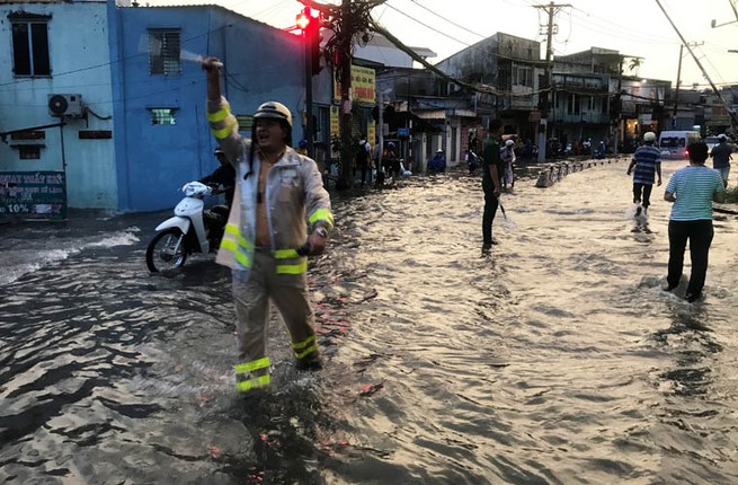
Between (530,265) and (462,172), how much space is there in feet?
85.1

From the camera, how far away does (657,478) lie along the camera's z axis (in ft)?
10.8

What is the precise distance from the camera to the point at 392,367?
4934mm

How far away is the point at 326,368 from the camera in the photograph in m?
4.86

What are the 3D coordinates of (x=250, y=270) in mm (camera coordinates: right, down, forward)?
(-762, 178, 4059)

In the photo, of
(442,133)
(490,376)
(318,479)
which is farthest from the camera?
(442,133)

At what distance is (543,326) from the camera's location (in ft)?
19.6

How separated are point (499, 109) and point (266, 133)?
49159 millimetres

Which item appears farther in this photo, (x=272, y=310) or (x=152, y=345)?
(x=272, y=310)

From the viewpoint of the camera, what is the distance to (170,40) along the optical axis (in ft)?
55.1

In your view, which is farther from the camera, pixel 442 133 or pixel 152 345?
pixel 442 133

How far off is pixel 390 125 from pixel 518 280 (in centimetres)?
2487

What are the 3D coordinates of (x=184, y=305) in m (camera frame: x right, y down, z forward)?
(-1.98, 0.67, 6.76)

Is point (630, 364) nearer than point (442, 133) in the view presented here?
Yes

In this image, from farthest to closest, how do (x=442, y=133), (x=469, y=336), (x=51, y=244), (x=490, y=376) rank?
1. (x=442, y=133)
2. (x=51, y=244)
3. (x=469, y=336)
4. (x=490, y=376)

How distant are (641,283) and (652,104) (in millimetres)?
73395

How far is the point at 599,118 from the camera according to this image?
6297 cm

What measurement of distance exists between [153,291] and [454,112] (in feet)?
115

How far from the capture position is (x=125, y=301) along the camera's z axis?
6.90m

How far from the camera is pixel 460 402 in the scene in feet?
14.0

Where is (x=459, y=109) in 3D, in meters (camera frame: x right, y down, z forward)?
(5.95, -8.73, 41.59)

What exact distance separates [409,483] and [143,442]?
5.16 ft

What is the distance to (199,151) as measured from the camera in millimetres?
17078
